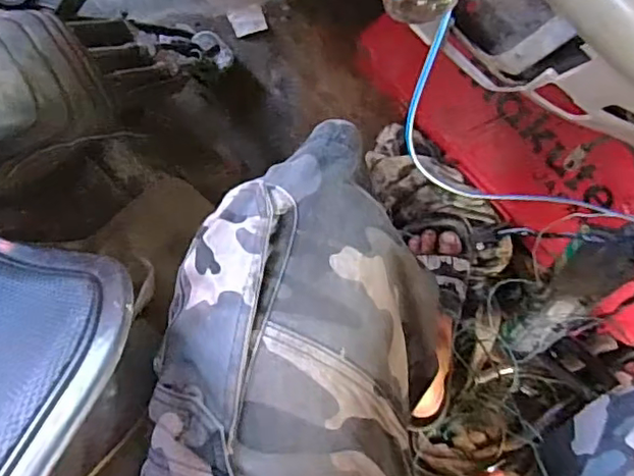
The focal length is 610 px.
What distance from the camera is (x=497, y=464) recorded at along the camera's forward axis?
2.821 feet

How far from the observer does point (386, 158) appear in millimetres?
843

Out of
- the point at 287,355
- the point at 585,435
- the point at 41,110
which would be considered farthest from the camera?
the point at 585,435

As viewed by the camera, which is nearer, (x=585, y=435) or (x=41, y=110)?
(x=41, y=110)

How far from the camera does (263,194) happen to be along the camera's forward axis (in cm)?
41.1

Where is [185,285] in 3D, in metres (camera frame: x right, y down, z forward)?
(-0.096, 0.032, 0.437)

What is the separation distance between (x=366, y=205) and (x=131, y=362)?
0.22 m

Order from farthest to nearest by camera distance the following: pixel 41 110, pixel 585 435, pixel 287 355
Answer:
pixel 585 435, pixel 41 110, pixel 287 355

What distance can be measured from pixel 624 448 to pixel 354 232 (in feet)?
0.90

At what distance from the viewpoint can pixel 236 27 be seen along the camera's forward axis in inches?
32.34

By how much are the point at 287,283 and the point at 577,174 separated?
1.733ft

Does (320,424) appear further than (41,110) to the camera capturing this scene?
No

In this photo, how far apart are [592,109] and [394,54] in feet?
1.32

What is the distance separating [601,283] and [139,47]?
53.3cm

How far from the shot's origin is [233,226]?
418mm

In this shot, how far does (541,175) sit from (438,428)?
1.150 ft

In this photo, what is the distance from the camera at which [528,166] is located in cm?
78.3

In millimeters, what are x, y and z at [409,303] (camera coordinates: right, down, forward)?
(65, 45, 460)

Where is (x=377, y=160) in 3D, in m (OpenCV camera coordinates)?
(0.079, -0.110, 0.847)

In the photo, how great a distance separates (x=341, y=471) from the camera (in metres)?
0.40

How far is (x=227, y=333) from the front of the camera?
15.27 inches

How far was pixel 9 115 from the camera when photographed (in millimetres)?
448

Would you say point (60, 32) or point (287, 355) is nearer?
point (287, 355)
